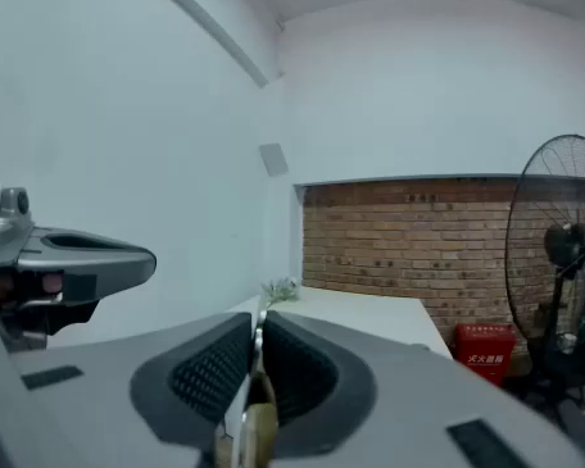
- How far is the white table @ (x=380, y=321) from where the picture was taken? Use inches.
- 29.6 in
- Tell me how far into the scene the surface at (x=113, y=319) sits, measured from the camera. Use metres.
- 0.398 m
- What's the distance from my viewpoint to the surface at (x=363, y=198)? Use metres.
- 1.286 m
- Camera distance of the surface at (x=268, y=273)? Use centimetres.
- 126.7 cm
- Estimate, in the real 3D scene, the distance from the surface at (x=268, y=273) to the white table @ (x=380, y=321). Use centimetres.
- 73.2 cm
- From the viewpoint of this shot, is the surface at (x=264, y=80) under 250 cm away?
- Yes
